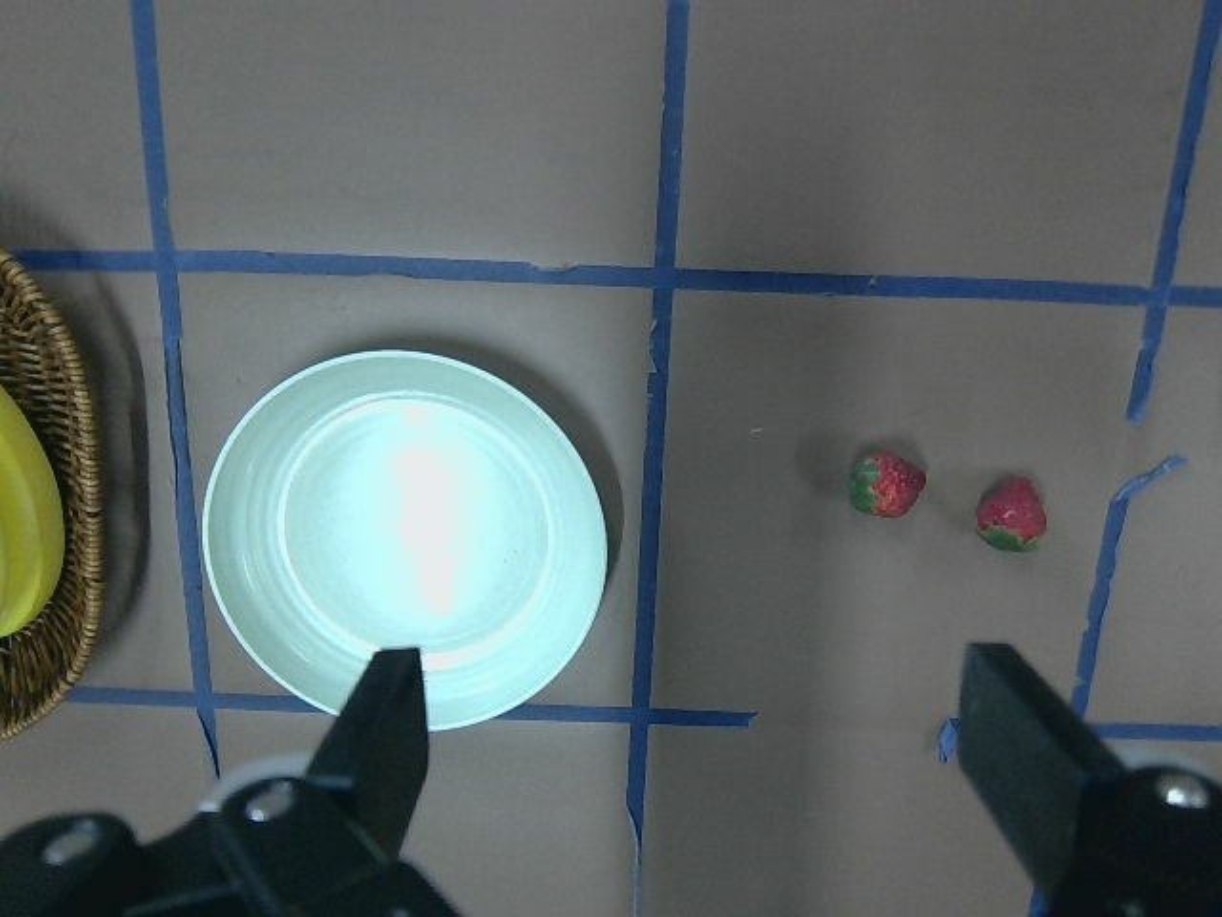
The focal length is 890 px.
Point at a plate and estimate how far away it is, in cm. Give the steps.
Pixel: (405, 537)
Endpoints: (203, 503), (606, 572)
Span in pixels = √((606 − 203)² + (572 − 503)²) = 409 px
Physical span ≈ 19.8 cm
Depth = focal length × physical span / span in pixels = 890 × 19.8 / 409 = 43.1 cm
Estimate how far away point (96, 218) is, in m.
0.420
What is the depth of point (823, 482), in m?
0.454
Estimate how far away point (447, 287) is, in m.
0.428
